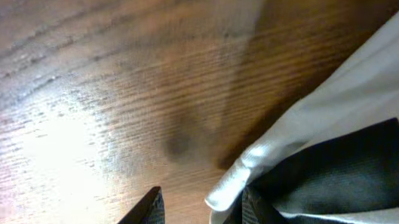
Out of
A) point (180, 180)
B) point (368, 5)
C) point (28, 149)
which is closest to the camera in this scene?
point (368, 5)

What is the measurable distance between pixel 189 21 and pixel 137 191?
0.265 feet

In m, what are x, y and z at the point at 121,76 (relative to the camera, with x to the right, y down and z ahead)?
(-0.023, -0.011, 0.074)

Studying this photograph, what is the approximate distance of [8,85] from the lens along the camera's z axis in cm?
7.1

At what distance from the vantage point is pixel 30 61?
68 mm

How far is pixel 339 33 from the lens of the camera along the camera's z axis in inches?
2.82

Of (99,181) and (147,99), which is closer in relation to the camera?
(147,99)

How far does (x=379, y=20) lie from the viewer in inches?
2.76

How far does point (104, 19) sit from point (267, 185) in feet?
0.25

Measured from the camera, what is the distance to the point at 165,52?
0.07 metres

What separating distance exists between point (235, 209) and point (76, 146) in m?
0.07

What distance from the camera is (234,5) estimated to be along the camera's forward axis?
6.4cm

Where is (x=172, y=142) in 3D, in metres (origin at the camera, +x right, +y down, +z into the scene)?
(-0.010, 0.012, 0.094)

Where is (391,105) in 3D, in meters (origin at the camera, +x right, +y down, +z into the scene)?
(0.058, -0.002, 0.072)

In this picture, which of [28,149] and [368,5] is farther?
[28,149]

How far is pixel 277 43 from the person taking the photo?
0.07 metres

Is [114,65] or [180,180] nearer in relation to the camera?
[114,65]

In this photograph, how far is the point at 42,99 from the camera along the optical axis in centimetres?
7.6

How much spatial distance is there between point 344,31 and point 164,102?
59mm

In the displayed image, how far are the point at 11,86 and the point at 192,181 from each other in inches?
3.00

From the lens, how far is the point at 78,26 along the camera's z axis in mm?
64

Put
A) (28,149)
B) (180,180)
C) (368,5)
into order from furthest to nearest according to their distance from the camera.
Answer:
(180,180)
(28,149)
(368,5)
